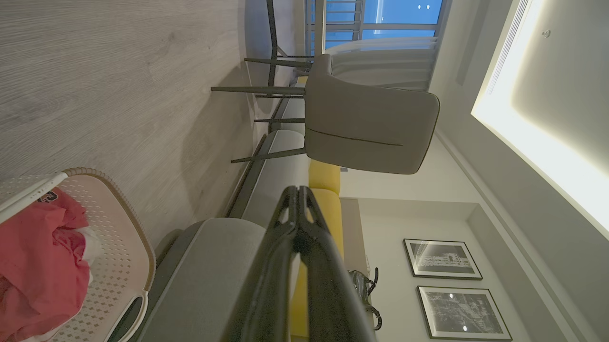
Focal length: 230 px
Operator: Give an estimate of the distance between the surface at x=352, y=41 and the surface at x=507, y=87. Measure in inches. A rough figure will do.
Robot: 82 inches.
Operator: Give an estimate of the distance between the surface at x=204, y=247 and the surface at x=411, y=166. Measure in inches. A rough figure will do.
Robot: 34 inches.
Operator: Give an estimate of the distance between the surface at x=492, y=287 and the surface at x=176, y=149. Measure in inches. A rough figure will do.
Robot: 108 inches.
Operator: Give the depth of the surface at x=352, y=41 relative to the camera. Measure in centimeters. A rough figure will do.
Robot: 349 centimeters.
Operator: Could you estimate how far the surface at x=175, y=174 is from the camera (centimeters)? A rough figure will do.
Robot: 77 centimeters.
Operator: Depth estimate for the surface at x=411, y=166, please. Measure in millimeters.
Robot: 1019 millimeters.
